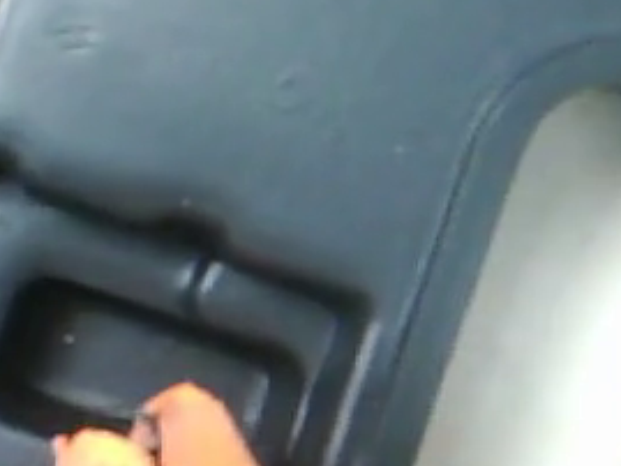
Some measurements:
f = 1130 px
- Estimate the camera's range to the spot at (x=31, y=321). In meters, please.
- 0.112m
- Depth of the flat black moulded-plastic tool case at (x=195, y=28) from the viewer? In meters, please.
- 0.107m
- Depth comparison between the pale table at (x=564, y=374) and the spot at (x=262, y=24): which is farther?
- the pale table at (x=564, y=374)
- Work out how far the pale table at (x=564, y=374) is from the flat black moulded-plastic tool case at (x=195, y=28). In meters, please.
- 0.056m
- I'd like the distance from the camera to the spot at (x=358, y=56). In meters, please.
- 0.109m
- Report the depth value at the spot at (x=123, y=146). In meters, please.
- 0.107m
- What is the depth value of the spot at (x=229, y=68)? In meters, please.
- 0.108m
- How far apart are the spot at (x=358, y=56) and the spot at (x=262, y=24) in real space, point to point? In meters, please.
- 0.010m
